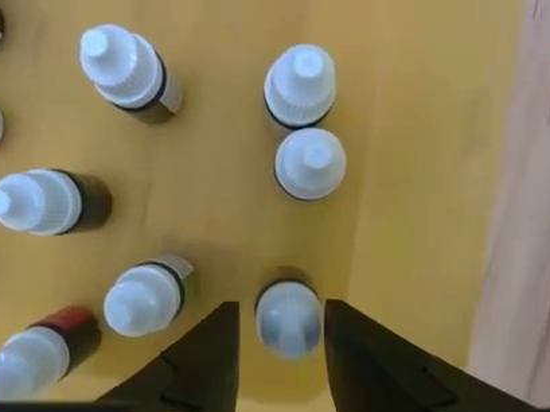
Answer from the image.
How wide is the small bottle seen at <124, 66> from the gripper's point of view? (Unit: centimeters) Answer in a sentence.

To fit around the small bottle seen at <124, 66>, the fingers should spread 1.8 centimeters.

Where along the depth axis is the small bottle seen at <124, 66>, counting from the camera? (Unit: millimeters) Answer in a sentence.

The small bottle seen at <124, 66> is at a depth of 106 millimeters.

